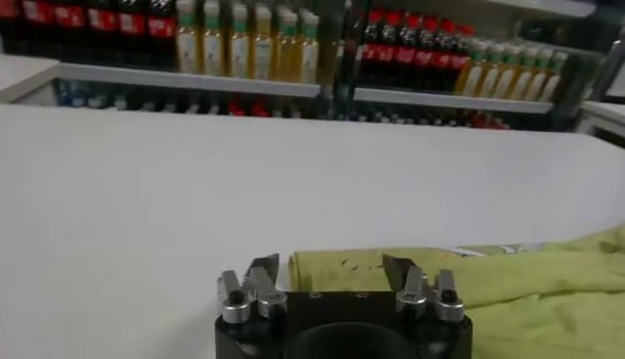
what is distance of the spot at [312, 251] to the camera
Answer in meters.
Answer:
0.283
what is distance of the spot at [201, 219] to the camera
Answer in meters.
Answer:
0.305
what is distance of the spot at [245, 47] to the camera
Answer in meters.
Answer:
0.948
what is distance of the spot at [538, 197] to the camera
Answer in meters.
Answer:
0.446
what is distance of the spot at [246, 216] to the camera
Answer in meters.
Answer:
0.321
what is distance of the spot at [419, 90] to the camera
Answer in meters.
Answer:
1.155
